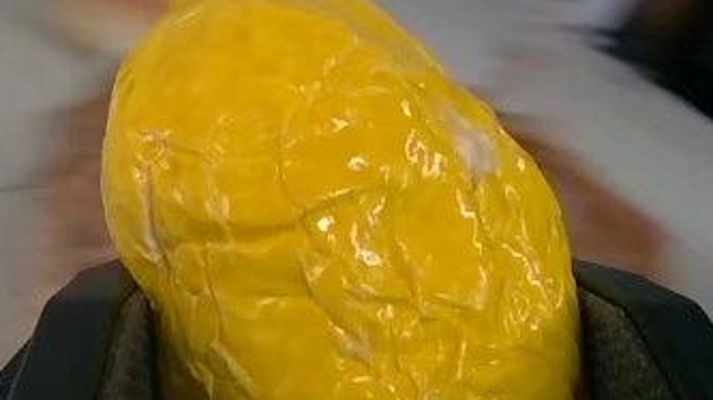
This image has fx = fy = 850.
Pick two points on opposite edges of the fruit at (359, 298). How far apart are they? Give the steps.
Physical size ≈ 4.3 cm
Edge pixels: (161, 360), (565, 234)
Size in the image = √((565 - 161)² + (360 - 234)²) = 423 px
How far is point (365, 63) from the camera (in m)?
0.08
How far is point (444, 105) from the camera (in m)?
0.09
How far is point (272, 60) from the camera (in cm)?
8.3
